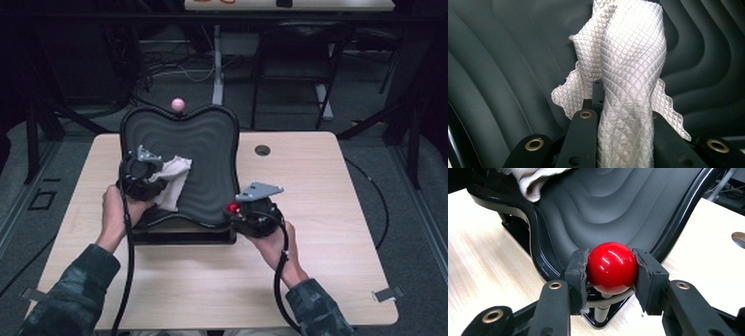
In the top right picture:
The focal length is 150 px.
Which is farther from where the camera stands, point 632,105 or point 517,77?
point 517,77

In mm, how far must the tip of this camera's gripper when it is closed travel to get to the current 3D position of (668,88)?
84

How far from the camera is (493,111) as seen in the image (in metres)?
0.15

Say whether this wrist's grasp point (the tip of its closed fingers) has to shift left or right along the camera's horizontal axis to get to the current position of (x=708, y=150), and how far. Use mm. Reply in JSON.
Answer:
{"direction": "right", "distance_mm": 34}

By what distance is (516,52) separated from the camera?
168 millimetres

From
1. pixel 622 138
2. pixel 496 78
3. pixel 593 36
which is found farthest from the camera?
pixel 496 78

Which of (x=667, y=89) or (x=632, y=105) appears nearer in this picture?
(x=632, y=105)

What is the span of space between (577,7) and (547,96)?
105mm

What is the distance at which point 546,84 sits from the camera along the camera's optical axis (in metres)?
0.16

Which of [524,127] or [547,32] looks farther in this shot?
[547,32]

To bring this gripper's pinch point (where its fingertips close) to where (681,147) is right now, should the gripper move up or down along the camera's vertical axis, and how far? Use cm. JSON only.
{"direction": "down", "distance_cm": 1.7}

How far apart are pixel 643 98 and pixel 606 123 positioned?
0.066 ft

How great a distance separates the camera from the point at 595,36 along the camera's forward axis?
0.14m

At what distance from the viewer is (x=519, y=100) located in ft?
0.52

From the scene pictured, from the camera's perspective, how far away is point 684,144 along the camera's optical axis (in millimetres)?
60

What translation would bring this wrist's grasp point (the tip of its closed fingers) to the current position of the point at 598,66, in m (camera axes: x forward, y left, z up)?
(0.020, 0.008, 0.023)

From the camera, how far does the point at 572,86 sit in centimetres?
14.4

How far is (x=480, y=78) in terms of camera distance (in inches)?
6.25

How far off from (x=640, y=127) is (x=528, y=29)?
166 millimetres

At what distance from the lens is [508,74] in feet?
0.53

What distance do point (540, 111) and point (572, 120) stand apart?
94 millimetres

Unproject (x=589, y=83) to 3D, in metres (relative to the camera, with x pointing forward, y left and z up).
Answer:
(0.137, 0.006, 0.000)

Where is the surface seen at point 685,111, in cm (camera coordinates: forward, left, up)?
(15.5, -9.1, -2.8)

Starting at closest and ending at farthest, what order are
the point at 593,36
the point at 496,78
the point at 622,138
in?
the point at 622,138 → the point at 593,36 → the point at 496,78

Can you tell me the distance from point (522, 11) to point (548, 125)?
133 mm

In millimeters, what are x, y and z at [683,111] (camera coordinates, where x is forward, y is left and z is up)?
(155, -90, -28)

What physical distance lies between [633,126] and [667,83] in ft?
0.38
